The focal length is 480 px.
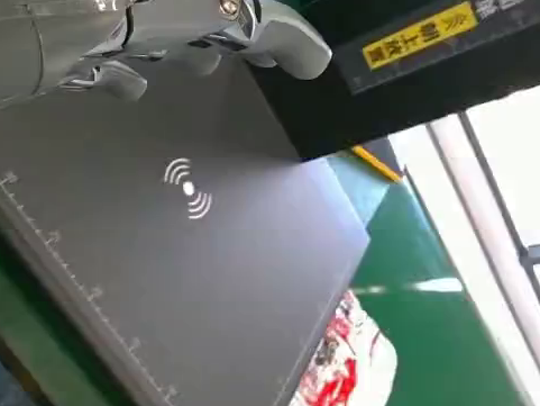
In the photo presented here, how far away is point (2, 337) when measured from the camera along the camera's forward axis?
12.08 inches

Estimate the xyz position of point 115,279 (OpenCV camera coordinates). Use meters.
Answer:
(-0.113, 0.056, 0.340)

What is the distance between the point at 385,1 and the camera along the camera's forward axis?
1.468ft

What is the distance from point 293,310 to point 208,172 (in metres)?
0.161

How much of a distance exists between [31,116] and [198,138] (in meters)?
0.160

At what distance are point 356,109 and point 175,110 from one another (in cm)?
19.1

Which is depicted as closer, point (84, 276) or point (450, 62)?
point (84, 276)

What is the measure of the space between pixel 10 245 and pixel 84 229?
0.169 feet

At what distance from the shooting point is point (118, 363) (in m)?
0.330

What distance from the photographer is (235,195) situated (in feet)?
1.522

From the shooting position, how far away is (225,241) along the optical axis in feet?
1.436

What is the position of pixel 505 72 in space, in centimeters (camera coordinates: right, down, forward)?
(20.4, -11.4, 44.5)

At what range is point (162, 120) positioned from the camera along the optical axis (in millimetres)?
416

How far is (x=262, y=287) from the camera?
0.458m

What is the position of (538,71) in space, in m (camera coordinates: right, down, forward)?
(0.226, -0.112, 0.436)

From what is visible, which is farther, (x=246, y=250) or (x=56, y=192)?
(x=246, y=250)

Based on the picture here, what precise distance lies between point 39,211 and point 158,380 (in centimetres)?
14.9

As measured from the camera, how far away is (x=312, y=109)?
20.75 inches

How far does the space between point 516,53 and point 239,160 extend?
10.20 inches

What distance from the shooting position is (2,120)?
303mm

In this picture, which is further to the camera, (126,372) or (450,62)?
(450,62)
